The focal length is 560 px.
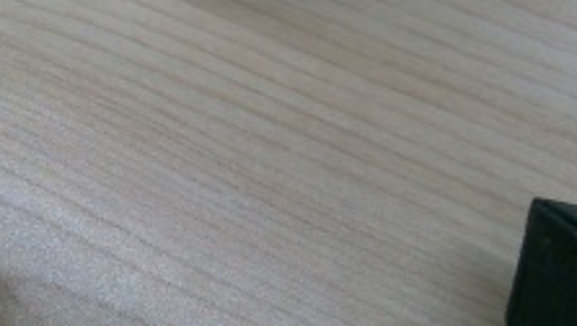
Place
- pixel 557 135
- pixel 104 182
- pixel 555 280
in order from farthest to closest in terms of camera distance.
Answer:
1. pixel 557 135
2. pixel 104 182
3. pixel 555 280

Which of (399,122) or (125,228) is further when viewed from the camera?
(399,122)

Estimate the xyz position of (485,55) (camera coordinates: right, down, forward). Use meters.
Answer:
(0.041, -0.023, 0.132)

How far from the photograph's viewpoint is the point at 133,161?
4.17 inches

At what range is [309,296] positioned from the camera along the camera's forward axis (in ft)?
0.33

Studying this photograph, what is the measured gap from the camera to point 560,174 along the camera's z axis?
0.12m

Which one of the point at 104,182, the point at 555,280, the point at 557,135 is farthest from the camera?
the point at 557,135

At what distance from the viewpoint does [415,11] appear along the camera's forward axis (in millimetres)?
135

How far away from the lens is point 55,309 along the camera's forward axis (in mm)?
90

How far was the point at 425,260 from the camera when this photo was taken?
10.6cm

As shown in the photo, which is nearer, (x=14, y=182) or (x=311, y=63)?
(x=14, y=182)

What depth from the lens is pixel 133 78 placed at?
0.12 metres

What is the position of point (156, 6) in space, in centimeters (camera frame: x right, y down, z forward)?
(-3.0, -3.6, 12.6)

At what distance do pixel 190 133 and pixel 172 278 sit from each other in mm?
30

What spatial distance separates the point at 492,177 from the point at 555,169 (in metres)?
0.01

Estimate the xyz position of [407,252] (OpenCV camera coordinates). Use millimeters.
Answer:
(21, 16, 106)

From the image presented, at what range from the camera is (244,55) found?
122mm

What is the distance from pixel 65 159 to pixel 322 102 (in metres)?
0.05

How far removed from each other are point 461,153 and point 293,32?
1.71 inches

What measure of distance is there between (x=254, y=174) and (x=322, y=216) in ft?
0.05

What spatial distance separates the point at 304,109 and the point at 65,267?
5.6 cm

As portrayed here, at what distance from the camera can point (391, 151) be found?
11.6 cm
